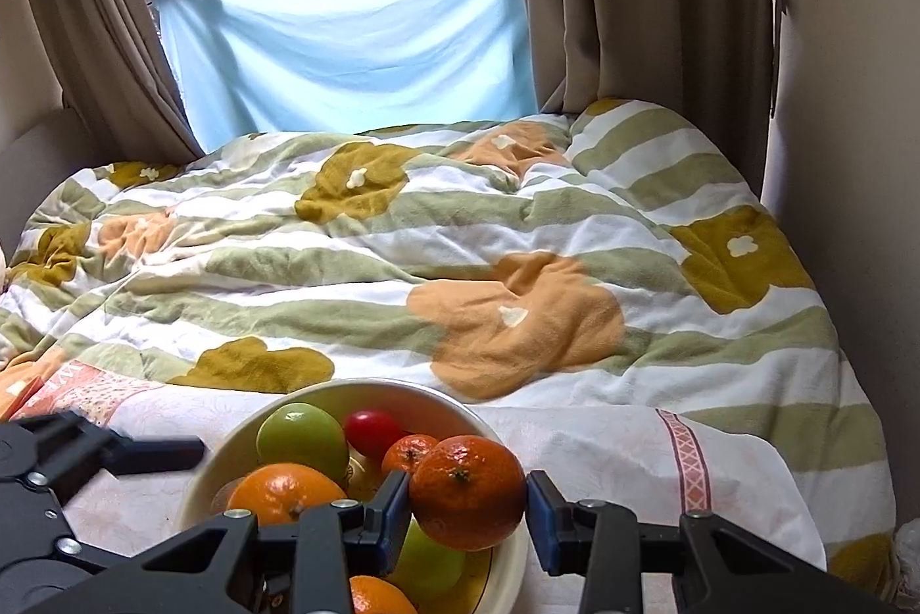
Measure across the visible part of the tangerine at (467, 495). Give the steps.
Actual span ≈ 3.3 cm
Edge pixels: (467, 435), (467, 551)
Span in the image = 551 - 435 = 116 px
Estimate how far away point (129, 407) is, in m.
0.365
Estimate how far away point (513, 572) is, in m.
0.209
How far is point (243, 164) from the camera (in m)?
1.107
